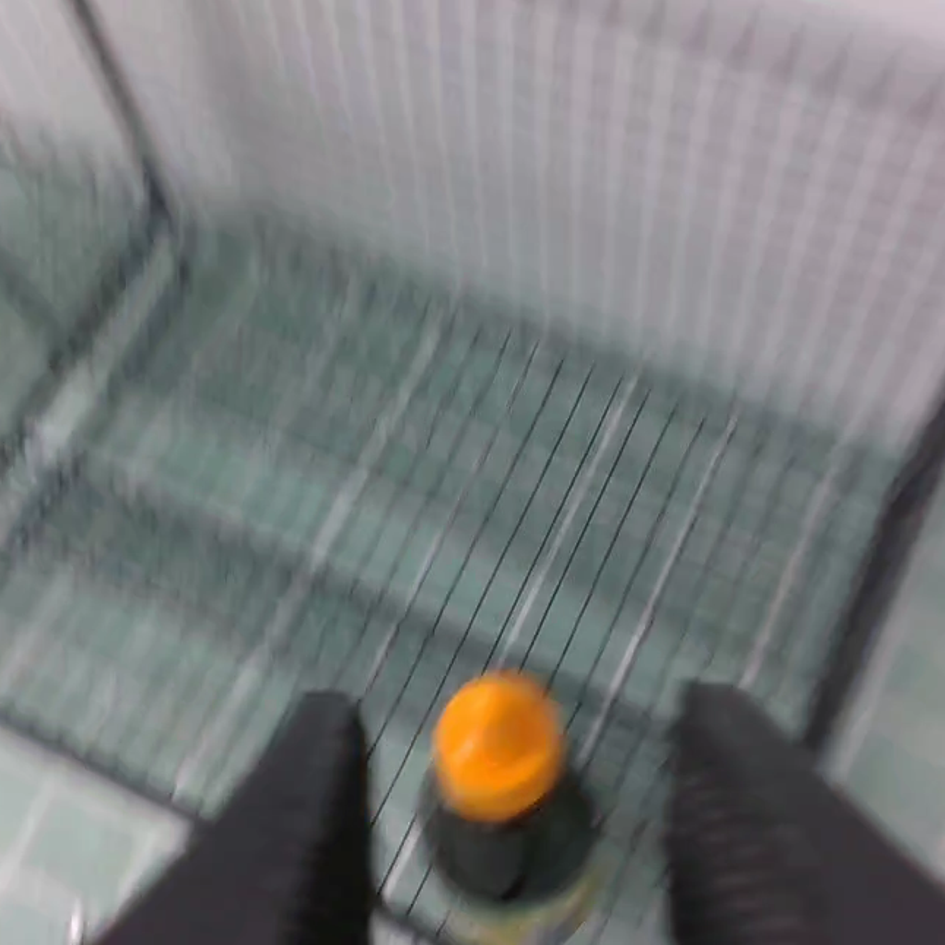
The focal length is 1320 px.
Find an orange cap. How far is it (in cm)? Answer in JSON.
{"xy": [501, 730], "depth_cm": 34.9}
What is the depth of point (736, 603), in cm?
55.6
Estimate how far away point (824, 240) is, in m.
0.507
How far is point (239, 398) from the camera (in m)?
0.614
